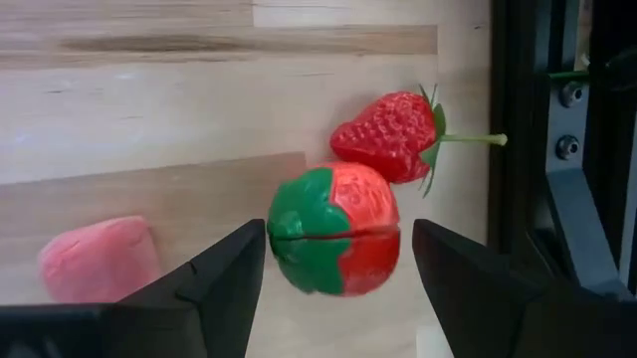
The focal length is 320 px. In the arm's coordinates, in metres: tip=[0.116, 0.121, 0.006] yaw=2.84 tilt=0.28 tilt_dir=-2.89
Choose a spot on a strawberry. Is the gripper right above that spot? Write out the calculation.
Strawberry: pixel (388, 139)
Spot straight below the gripper: (347, 232)
Gap right in the picture ≈ 0.012 m
Gap up in the picture ≈ 0.031 m
Picture right, in the arm's axes = (cos(yaw), sin(yaw)) = (cos(2.84), sin(2.84)) = (-0.955, 0.297)
Picture up, in the arm's axes = (-sin(yaw), cos(yaw)) = (-0.297, -0.955)
Move = gap right * picture right + gap up * picture up = 0.012 * (-0.955, 0.297) + 0.031 * (-0.297, -0.955) = (-0.021, -0.026) m
Target = tip + move = (0.116, 0.121) + (-0.021, -0.026) = (0.095, 0.095) m
Length of the move = sqrt((-0.021)^2 + (-0.026)^2) = 0.033 m
Lined up (within 0.02 m)? 0.033 >= 0.02, so no
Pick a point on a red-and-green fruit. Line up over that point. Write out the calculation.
Red-and-green fruit: pixel (333, 244)
Spot straight below the gripper: (347, 232)
Gap right in the picture ≈ -0.011 m
Gap up in the picture ≈ 0.004 m
Picture right, in the arm's axes = (cos(yaw), sin(yaw)) = (cos(2.84), sin(2.84)) = (-0.955, 0.297)
Picture up, in the arm's axes = (-sin(yaw), cos(yaw)) = (-0.297, -0.955)
Move = gap right * picture right + gap up * picture up = -0.011 * (-0.955, 0.297) + 0.004 * (-0.297, -0.955) = (0.009, -0.007) m
Target = tip + move = (0.116, 0.121) + (0.009, -0.007) = (0.125, 0.114) m
Length of the move = sqrt(0.009^2 + (-0.007)^2) = 0.011 m
Lined up before the move (within 0.02 m)? 0.011 < 0.02, so yes
